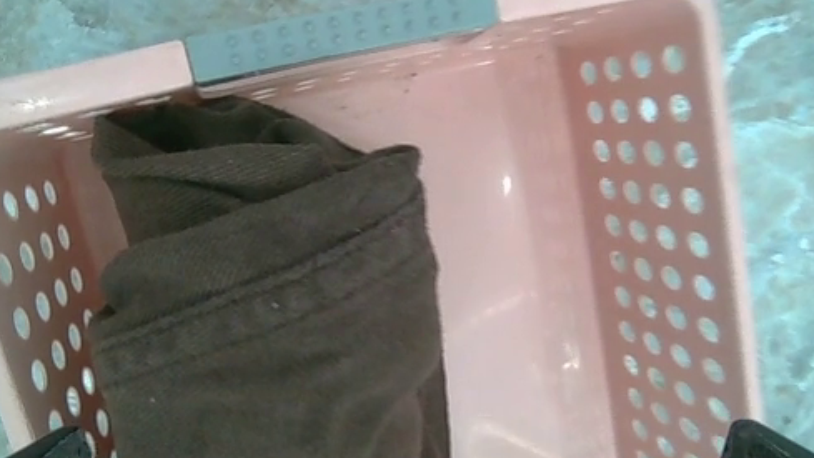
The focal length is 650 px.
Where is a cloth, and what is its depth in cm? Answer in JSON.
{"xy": [283, 382], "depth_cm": 14.1}
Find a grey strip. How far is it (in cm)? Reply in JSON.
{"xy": [343, 30], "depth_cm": 16.0}
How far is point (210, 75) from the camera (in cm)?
15.5
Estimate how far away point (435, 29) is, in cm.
16.4
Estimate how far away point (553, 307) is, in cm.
28.1
